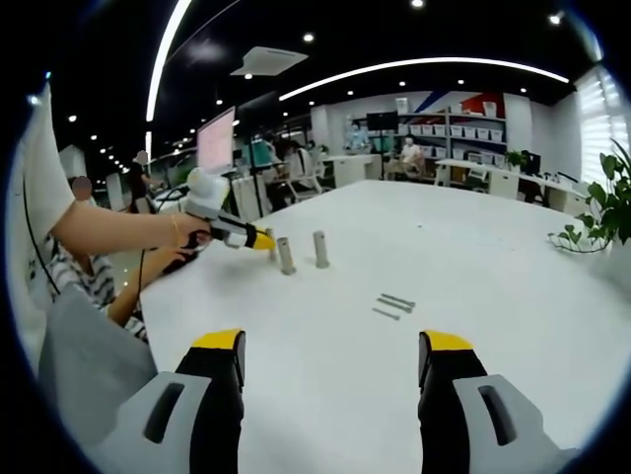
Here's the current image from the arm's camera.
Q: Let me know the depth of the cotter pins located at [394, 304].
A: Roughly 26.5 centimetres
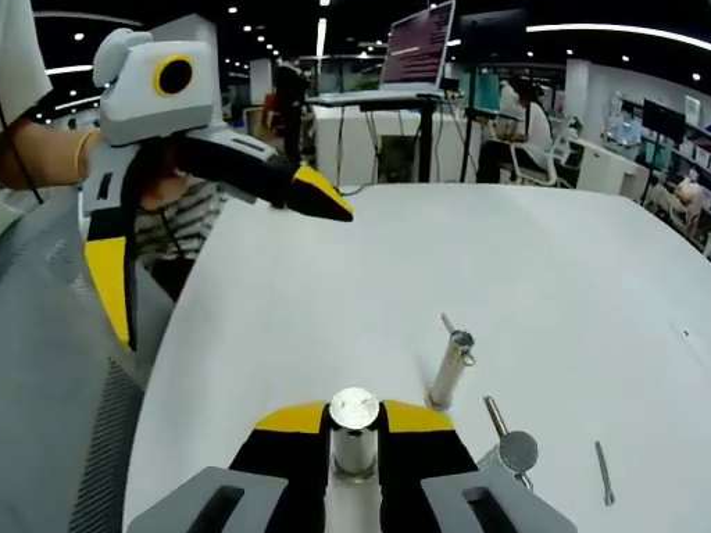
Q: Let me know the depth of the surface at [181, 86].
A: Roughly 12.8 centimetres
